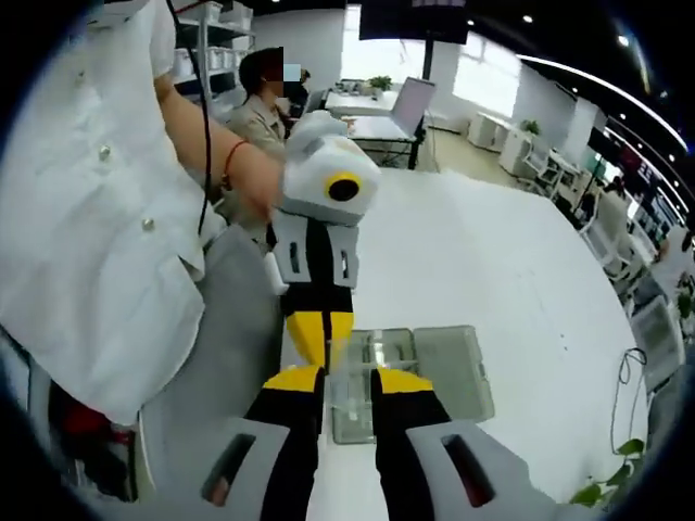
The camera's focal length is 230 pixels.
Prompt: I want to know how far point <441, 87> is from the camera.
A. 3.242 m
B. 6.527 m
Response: A

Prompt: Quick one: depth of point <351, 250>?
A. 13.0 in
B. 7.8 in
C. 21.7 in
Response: B

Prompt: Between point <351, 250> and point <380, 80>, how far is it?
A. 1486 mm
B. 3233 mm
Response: B

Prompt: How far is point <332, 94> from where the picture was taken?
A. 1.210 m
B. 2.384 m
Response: B

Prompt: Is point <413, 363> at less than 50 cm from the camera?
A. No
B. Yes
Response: B

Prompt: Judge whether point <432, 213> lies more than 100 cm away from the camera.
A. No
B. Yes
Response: A

